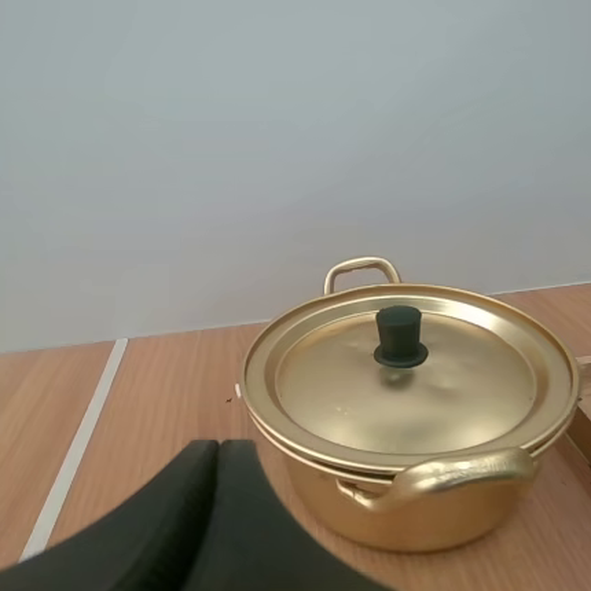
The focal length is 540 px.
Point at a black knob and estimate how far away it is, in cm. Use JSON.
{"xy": [400, 334], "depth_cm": 26.8}
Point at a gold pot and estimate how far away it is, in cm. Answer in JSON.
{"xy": [414, 440], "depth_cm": 23.4}
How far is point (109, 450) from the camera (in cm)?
36.3
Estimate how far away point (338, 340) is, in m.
0.312
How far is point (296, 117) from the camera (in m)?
0.407
